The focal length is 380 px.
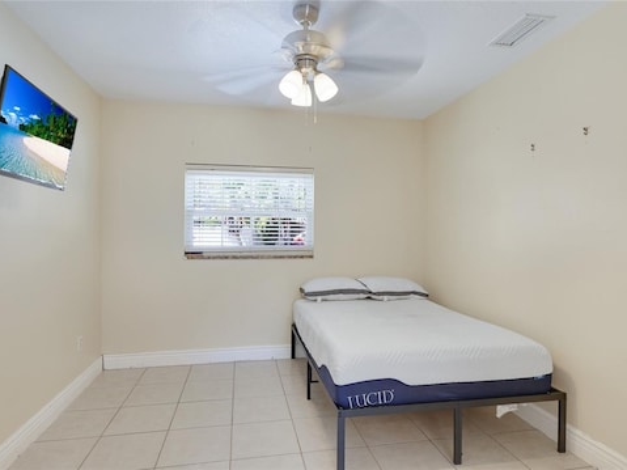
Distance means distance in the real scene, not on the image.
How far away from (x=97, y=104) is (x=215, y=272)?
185cm

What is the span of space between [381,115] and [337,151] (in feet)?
1.94

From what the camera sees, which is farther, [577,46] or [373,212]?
[373,212]

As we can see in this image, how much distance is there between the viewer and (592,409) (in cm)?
206

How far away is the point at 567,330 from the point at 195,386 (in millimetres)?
2697

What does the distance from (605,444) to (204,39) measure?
10.6ft

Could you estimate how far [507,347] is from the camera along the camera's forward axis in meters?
2.10

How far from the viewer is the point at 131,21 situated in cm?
219

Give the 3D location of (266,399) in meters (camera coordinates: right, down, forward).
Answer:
(-0.36, 1.24, 2.83)

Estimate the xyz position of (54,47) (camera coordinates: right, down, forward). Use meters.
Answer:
(-1.73, -1.25, 2.50)

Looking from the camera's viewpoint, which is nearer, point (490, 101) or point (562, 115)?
point (562, 115)

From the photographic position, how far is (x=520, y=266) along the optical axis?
2605 mm

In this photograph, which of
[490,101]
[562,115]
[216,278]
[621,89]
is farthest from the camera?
[216,278]

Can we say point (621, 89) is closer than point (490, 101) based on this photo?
Yes

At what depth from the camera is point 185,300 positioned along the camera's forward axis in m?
3.61

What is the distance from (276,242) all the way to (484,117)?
218 cm

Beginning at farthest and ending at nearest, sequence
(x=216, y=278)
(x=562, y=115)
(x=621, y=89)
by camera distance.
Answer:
(x=216, y=278)
(x=562, y=115)
(x=621, y=89)

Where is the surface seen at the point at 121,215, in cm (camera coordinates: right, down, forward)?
(-180, -18, 350)

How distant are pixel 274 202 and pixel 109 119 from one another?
5.55 ft

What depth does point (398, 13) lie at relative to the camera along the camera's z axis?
209 centimetres

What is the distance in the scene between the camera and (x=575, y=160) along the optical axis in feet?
7.16

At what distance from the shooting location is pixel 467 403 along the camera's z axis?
2027 mm

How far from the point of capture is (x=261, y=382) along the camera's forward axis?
3.16 meters
